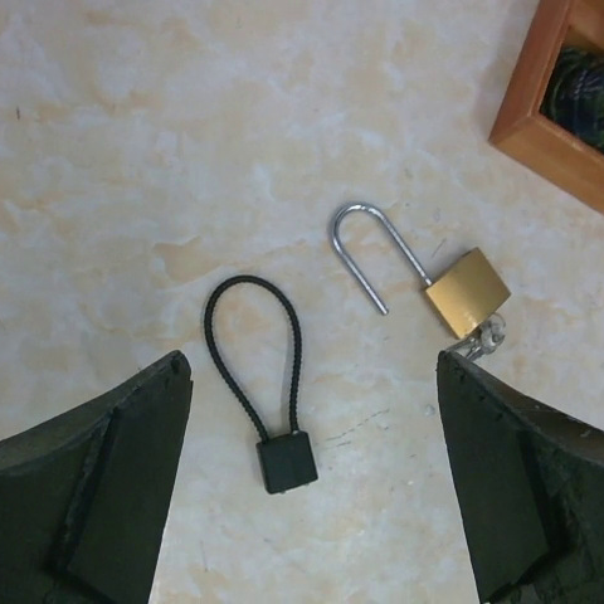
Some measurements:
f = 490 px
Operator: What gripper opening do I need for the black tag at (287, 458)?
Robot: ~3cm
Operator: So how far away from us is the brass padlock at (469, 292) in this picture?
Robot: ~35cm
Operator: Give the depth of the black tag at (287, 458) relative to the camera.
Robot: ~30cm
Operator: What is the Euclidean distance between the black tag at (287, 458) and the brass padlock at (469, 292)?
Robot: ~17cm
